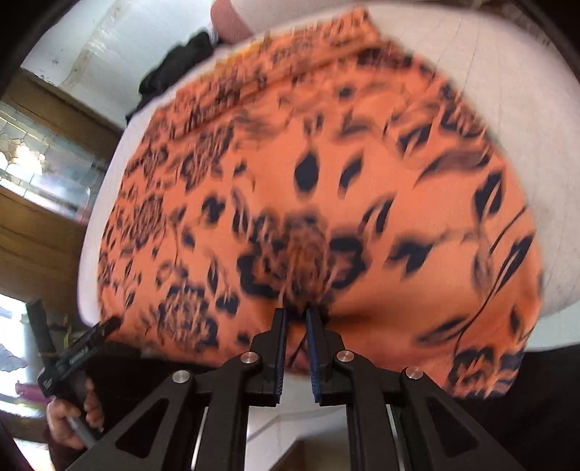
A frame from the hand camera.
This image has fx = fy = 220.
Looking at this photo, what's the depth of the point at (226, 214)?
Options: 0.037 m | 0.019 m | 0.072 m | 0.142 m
0.142 m
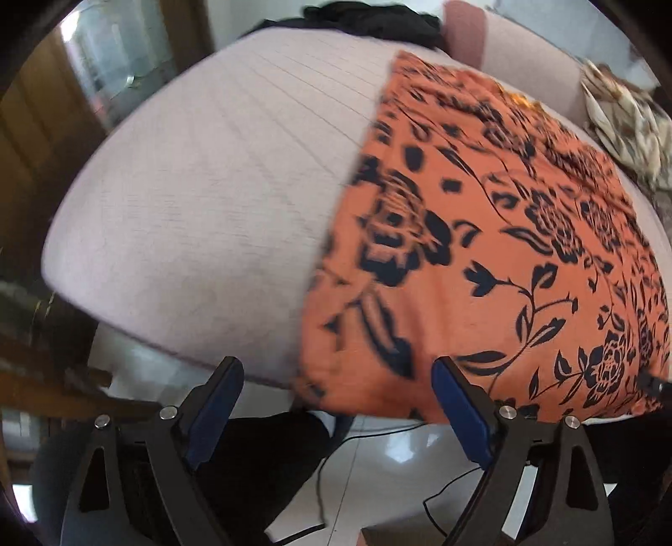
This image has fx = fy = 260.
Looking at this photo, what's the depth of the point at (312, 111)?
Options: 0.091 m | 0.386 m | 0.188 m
0.188 m
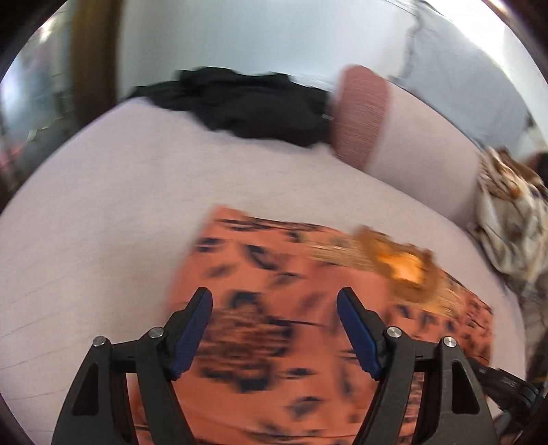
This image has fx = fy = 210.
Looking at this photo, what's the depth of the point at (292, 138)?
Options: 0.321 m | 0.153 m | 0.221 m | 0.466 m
0.321 m
